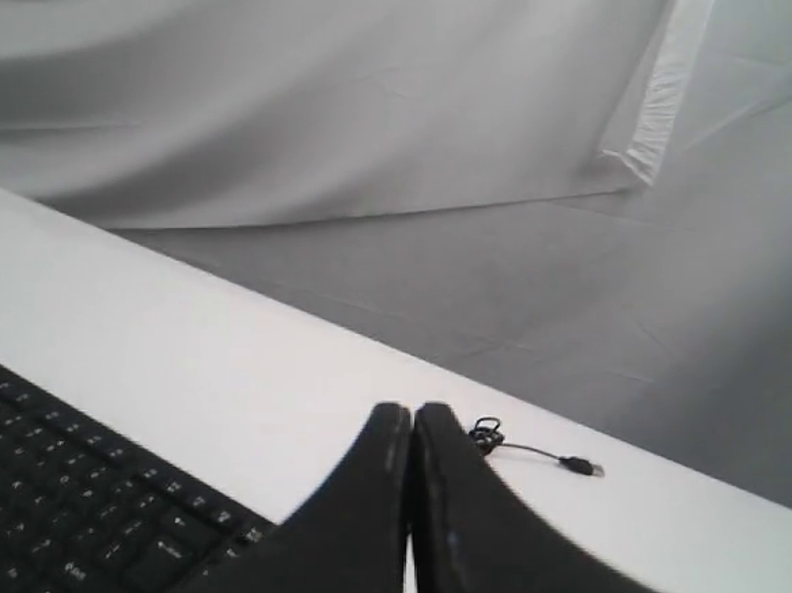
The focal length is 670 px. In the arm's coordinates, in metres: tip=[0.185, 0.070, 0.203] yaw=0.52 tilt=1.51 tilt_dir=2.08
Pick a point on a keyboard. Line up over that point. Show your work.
Keyboard: pixel (87, 525)
Spot straight below the gripper: below the image
Offset right in the image ≈ -0.119 m
Offset up in the image ≈ 0.196 m
Image right, in the arm's axes = (cos(yaw), sin(yaw)) = (cos(0.52), sin(0.52)) = (0.868, 0.497)
Image up, in the arm's axes = (-sin(yaw), cos(yaw)) = (-0.497, 0.868)
Move = offset right * image right + offset up * image up = -0.119 * (0.868, 0.497) + 0.196 * (-0.497, 0.868) = (-0.201, 0.111) m
New position = tip + move = (0.185, 0.070) + (-0.201, 0.111) = (-0.016, 0.181) m
Distance to move = sqrt((-0.201)^2 + 0.111^2) = 0.230 m
Lined up to begin with (within 0.02 m)? 0.230 >= 0.02, so no
